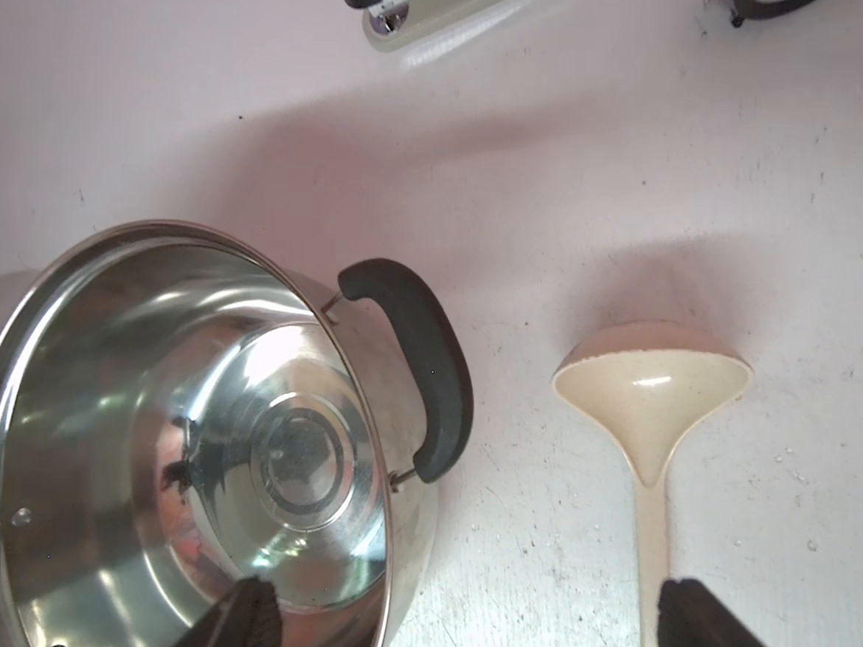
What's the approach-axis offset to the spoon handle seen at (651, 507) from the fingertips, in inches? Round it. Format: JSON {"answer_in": 6}
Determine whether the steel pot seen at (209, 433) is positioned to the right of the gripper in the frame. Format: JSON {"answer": false}
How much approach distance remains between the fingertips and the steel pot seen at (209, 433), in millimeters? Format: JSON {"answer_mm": 230}
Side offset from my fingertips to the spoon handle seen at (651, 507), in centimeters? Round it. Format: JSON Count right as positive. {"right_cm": 9}
